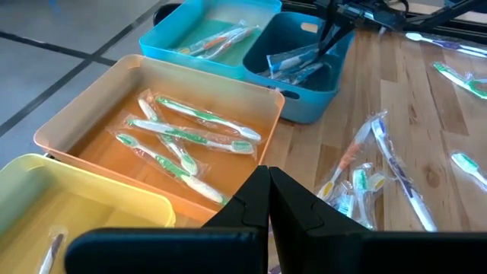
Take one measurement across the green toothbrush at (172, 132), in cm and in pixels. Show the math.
True span ≈ 18.5 cm
Edges: (128, 123), (253, 149)
Span in the image = √((253 - 128)² + (149 - 123)²) = 128 px
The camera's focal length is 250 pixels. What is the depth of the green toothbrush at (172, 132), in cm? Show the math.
Depth = focal length × true span / span in the image = 250 × 18.5 / 128 = 36.1 cm
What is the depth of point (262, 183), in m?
0.09
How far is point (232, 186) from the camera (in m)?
0.31
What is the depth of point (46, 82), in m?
1.71
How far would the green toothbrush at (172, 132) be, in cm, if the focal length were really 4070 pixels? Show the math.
Depth = focal length × true span / span in the image = 4070 × 18.5 / 128 = 588.2 cm
